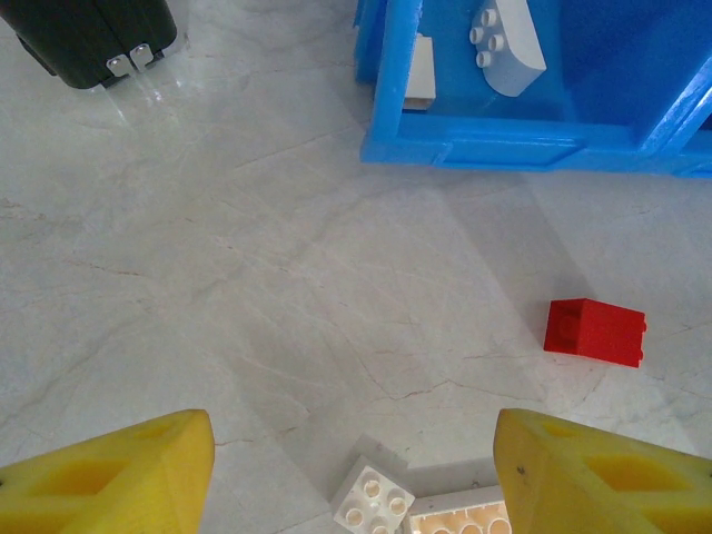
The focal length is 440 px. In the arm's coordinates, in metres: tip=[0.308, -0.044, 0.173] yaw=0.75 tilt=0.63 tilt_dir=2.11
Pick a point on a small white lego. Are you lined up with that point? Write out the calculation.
Small white lego: at (475, 511)
Going straight down, the gripper lands at: (309, 376)
Gap right in the image ~ 0.086 m
Gap up in the image ~ -0.071 m
Image right, in the arm's axes = (cos(yaw), sin(yaw)) = (cos(0.75), sin(0.75)) = (0.732, 0.682)
Image up, in the arm's axes = (-sin(yaw), cos(yaw)) = (-0.682, 0.732)
Move = gap right * image right + gap up * image up = 0.086 * (0.732, 0.682) + (-0.071) * (-0.682, 0.732) = (0.111, 0.007) m
Target = tip + move = (0.308, -0.044) + (0.111, 0.007) = (0.419, -0.037) m
Length of the move = sqrt(0.111**2 + 0.007**2) = 0.111 m
Lined up (within 0.02 m)? 0.111 >= 0.02, so no
